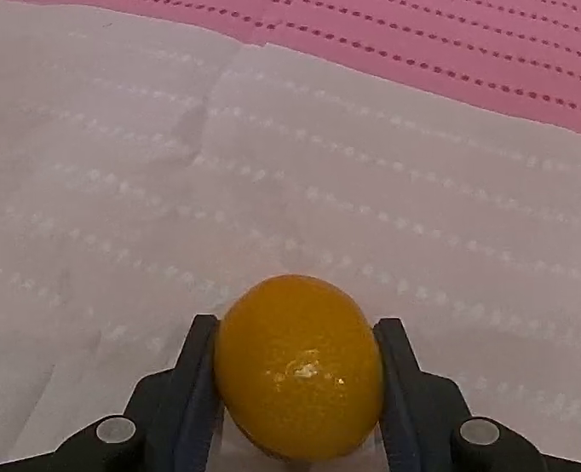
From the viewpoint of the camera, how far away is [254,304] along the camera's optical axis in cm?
10.9

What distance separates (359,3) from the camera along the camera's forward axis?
20.6 cm

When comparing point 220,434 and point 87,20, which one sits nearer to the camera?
point 220,434

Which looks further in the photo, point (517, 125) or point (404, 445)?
point (517, 125)

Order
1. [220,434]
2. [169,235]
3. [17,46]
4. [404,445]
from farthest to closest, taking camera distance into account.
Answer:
[17,46] → [169,235] → [220,434] → [404,445]

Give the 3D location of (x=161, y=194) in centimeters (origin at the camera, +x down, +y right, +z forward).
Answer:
(-1.2, -3.9, 15.4)

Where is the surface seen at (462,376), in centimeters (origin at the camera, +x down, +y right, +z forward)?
(3.6, 4.3, 12.5)

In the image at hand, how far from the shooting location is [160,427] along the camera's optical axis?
0.274ft

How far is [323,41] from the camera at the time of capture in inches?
7.57

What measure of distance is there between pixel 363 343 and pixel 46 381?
0.082 meters

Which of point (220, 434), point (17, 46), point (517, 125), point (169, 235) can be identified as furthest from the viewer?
point (17, 46)

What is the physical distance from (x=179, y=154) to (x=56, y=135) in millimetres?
47

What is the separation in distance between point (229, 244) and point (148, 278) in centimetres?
2.4

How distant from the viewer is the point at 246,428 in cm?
10.3

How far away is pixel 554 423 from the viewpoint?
0.382 feet

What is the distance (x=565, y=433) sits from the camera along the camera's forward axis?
0.115 meters

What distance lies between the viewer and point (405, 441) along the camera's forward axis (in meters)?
0.083

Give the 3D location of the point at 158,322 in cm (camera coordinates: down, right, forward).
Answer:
(2.3, -3.4, 13.3)

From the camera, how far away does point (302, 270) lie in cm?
14.1

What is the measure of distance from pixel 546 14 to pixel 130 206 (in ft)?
0.654

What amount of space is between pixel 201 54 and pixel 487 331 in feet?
0.458

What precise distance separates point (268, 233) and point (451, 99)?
3.35 inches

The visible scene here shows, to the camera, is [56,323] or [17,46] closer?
[56,323]
